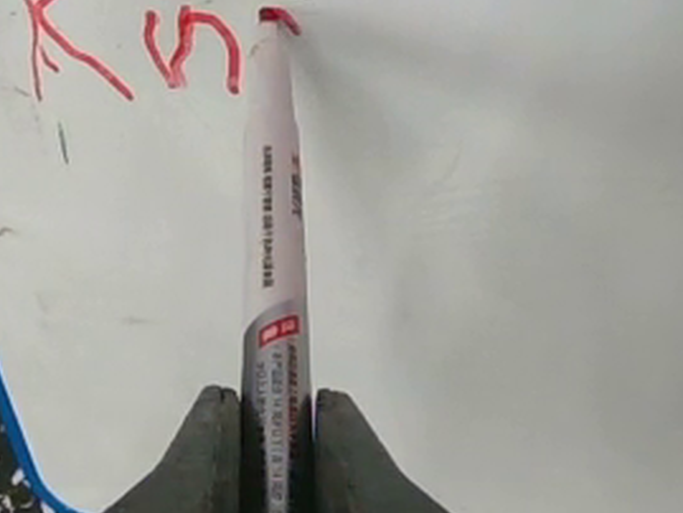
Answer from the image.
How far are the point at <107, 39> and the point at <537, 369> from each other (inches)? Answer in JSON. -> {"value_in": 5.0}
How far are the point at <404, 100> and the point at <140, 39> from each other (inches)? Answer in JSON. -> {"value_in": 2.5}
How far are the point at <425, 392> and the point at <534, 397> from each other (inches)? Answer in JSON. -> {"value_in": 1.1}
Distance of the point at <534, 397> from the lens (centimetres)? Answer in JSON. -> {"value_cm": 24.1}
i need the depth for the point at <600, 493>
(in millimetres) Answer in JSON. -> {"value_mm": 249}
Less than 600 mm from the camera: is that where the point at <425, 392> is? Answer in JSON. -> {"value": true}
